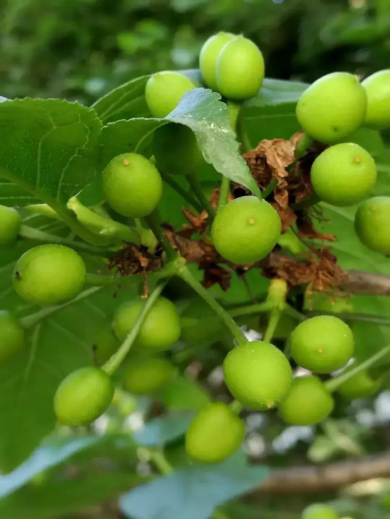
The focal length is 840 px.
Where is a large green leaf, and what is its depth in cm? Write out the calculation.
Pixel: (201, 124)
Opposite edges: (104, 127), (237, 142)
Size in the image = sqrt((237 - 104)^2 + (142 - 127)^2) = 134 px
True size: about 1.8 cm
Depth = focal length * true size / size in the image = 840 * 1.8 / 134 = 11.3 cm
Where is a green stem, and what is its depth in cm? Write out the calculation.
Pixel: (133, 332)
Opposite edges: (107, 372), (166, 279)
Size in the image = sqrt((166 - 107)^2 + (372 - 279)^2) = 110 px
True size: about 1.7 cm
Depth = focal length * true size / size in the image = 840 * 1.7 / 110 = 13.0 cm
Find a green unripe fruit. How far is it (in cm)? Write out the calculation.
Pixel: (49, 274)
Opposite edges: (12, 282), (85, 266)
Size in the image = sqrt((85 - 12)^2 + (282 - 266)^2) = 75 px
True size: about 1.1 cm
Depth = focal length * true size / size in the image = 840 * 1.1 / 75 = 12.3 cm
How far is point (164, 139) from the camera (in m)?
0.126
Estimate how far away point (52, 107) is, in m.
0.116
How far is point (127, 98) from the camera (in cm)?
15.0
